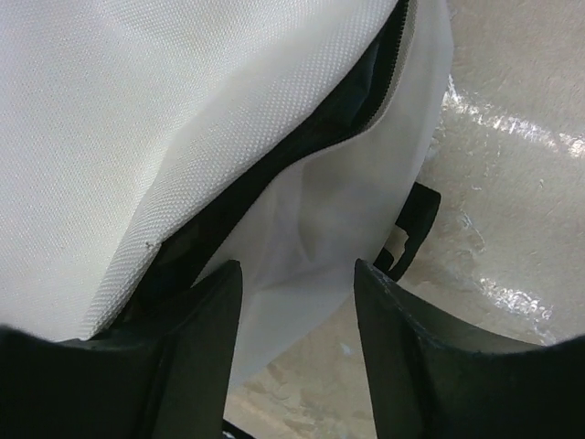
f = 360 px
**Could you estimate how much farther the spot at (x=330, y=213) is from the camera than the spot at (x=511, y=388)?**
13.8 cm

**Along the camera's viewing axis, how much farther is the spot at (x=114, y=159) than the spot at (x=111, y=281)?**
2.7 cm

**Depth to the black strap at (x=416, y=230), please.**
18.4 cm

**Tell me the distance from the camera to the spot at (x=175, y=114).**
12.4 cm

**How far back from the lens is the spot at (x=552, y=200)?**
18.0 cm

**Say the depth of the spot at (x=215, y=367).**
10.4 cm

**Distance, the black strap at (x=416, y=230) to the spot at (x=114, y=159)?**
14.0 cm

